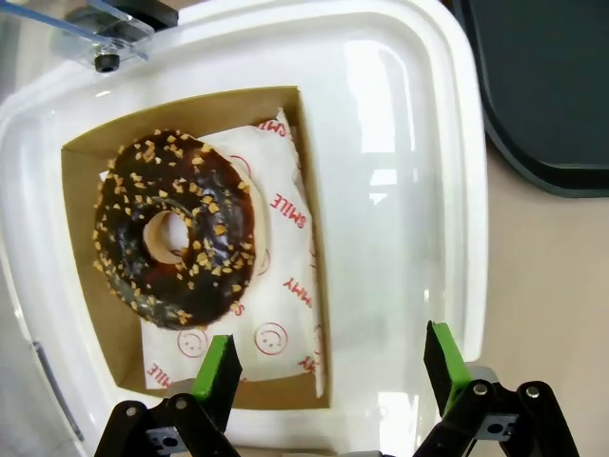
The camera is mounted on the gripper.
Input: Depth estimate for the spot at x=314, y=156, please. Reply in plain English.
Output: About 0.158 metres from the camera.
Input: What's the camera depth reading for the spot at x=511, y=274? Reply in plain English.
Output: Roughly 0.160 metres from the viewpoint.
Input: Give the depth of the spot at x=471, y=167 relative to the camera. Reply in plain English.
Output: The depth is 0.131 metres.
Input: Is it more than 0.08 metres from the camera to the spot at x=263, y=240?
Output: yes
